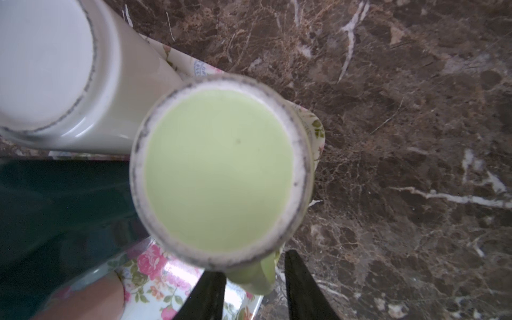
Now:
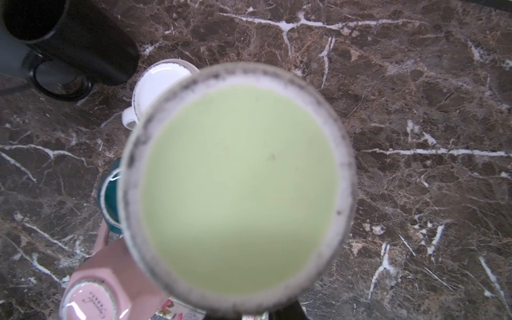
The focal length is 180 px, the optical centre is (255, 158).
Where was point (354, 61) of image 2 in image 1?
[395, 45]
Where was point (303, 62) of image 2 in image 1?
[316, 36]
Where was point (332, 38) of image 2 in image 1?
[365, 3]
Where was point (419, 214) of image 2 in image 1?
[463, 296]
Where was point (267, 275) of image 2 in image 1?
moved
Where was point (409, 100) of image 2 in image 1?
[472, 118]
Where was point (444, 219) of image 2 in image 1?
[500, 309]
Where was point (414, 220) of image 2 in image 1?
[455, 304]
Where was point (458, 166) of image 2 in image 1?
out of view
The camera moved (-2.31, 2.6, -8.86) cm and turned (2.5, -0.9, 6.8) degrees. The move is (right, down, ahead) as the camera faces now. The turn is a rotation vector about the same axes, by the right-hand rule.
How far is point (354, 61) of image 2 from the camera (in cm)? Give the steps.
Same point in image 1: (395, 45)
Lens distortion: small, but non-square pixels can throw off triangulation
Depth: about 24.8 cm
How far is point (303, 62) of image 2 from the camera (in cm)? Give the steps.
Same point in image 1: (316, 36)
Lens distortion: small, but non-square pixels can throw off triangulation
Depth: about 25.4 cm
